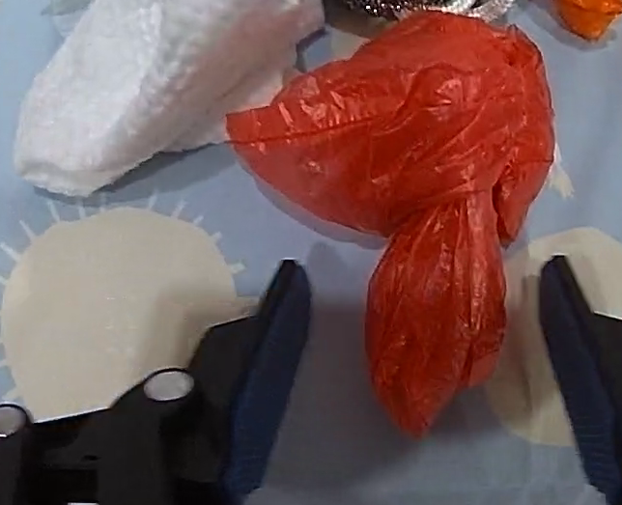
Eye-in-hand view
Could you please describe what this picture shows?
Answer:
A robot gripper's two open jaws are positioned around a knotted red plastic bag on a light blue patterned cloth, with a crumpled white item and some partly visible objects behind it.
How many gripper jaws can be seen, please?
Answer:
Two jaws
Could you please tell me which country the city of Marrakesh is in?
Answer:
Marrakesh is in Morocco.
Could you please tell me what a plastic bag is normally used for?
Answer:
A plastic bag is normally used for carrying or holding things.
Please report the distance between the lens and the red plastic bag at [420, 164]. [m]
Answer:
Around 0.106 m.
